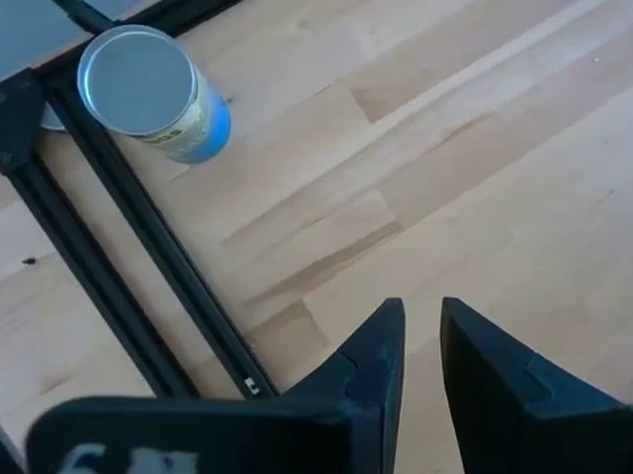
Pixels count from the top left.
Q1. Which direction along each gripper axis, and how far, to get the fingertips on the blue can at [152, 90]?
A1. left: 15.1 cm; up: 5.4 cm; forward: 18.1 cm

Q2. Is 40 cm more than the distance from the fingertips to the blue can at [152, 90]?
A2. yes

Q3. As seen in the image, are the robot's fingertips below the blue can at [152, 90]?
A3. yes

